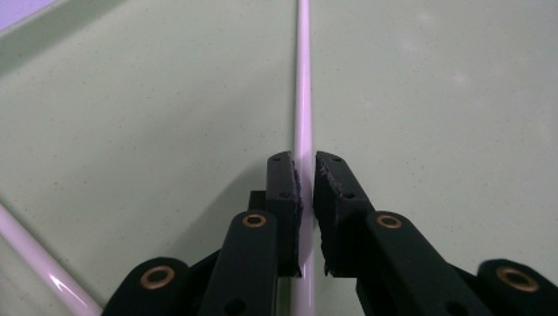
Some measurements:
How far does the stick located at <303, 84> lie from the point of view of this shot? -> The camera is 0.137 m from the stick located at <303, 84>.
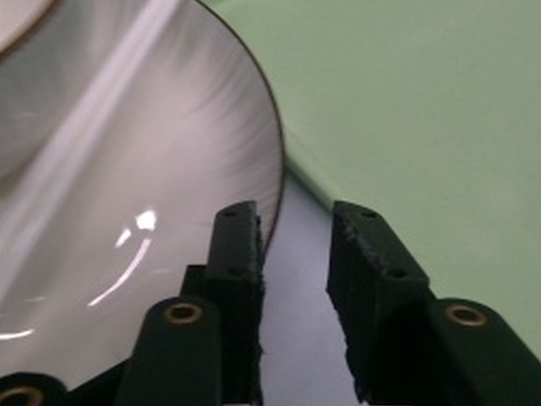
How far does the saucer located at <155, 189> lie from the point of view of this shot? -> The camera is 0.161 m from the saucer located at <155, 189>.
